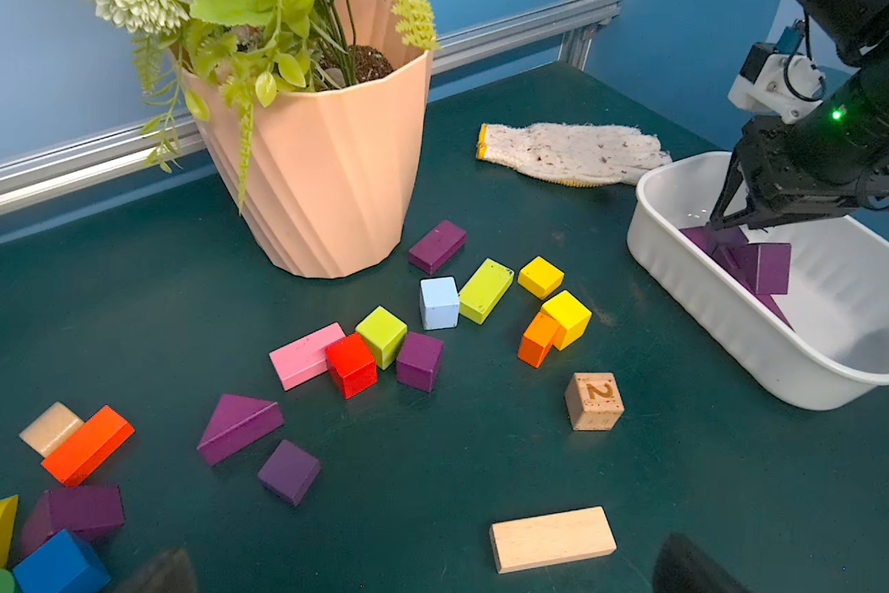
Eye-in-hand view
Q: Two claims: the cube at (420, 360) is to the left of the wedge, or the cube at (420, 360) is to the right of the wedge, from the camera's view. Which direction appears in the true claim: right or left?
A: Right
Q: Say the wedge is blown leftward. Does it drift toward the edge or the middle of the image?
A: The edge
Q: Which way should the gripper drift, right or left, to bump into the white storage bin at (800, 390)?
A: Right
